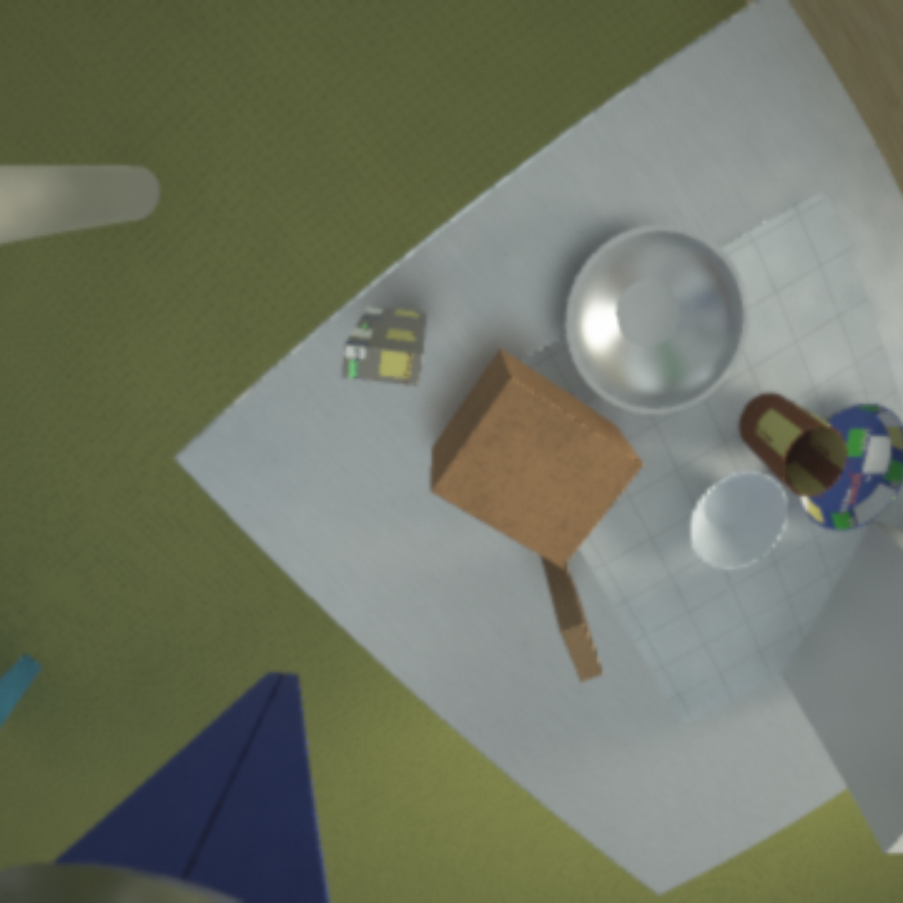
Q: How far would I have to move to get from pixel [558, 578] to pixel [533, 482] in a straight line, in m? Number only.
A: 0.107
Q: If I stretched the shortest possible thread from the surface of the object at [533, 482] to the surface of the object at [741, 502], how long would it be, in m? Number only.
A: 0.076
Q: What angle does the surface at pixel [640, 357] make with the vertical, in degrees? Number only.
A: 67
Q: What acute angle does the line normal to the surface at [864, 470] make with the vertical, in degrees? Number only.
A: 0
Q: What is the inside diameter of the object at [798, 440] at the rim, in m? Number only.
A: 0.052
